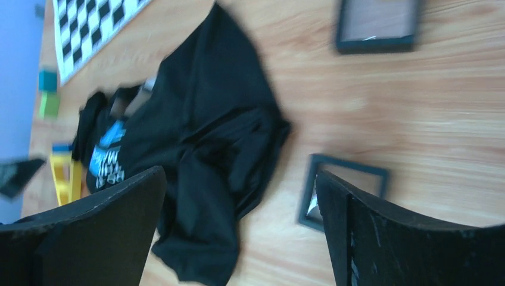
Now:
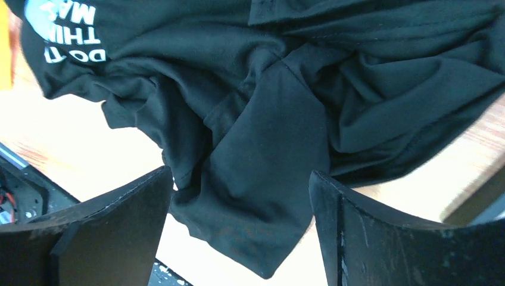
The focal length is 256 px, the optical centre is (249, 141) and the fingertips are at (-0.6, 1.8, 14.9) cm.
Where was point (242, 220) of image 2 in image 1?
[199, 250]
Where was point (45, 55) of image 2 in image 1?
[96, 185]
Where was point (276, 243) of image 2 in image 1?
[221, 263]
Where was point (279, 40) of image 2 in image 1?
[192, 145]
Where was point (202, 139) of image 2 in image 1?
[170, 206]
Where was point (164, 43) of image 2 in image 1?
[148, 161]
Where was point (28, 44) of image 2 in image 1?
[89, 183]
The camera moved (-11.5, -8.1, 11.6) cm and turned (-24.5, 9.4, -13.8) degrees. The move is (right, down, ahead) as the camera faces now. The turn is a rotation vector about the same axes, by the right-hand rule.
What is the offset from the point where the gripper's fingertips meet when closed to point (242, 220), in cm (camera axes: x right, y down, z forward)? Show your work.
Match in image 1: (199, 250)
Lens distortion: small
Corrected for the turn = (199, 250) rotated by (24.5, -9.4, 13.8) degrees = (147, 118)
Disparity in y = 118 - 220 = -102 px
Pixels from centre = 118 - 141 = -23 px
Depth = (focal length · move down - pixels from centre · move ahead) / disparity = (256 · (-8.1) - (-23) · 11.6) / (-102) = (-2073.6 - (-266.8)) / (-102) = -1806.8 / (-102) = 17.7 cm
Right of the camera = (x - centre x) · depth / focal length = (242 - 249) · 17.7 / 256 = -0.5 cm
Down from the camera = (y - centre y) · depth / focal length = (220 - 141) · 17.7 / 256 = 5.5 cm
Offset = (right, down, depth) - fingertips = (-0.5, 5.5, 17.7) - (-0.6, 1.8, 14.9) = (0.1, 3.7, 2.8) cm
Would closing now pinch that exact spot? no
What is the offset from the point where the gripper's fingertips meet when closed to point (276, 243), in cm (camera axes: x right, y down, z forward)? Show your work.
Match in image 1: (221, 263)
Lens distortion: small
Corrected for the turn = (221, 263) rotated by (24.5, -9.4, 13.8) degrees = (168, 134)
Disparity in y = 134 - 243 = -109 px
Pixels from centre = 134 - 141 = -7 px
Depth = (focal length · move down - pixels from centre · move ahead) / disparity = (256 · (-8.1) - (-7) · 11.6) / (-109) = (-2073.6 - (-81.2)) / (-109) = -1992.4 / (-109) = 18.3 cm
Right of the camera = (x - centre x) · depth / focal length = (276 - 249) · 18.3 / 256 = 1.9 cm
Down from the camera = (y - centre y) · depth / focal length = (243 - 141) · 18.3 / 256 = 7.3 cm
Offset = (right, down, depth) - fingertips = (1.9, 7.3, 18.3) - (-0.6, 1.8, 14.9) = (2.5, 5.5, 3.4) cm
Would closing now pinch that exact spot? no
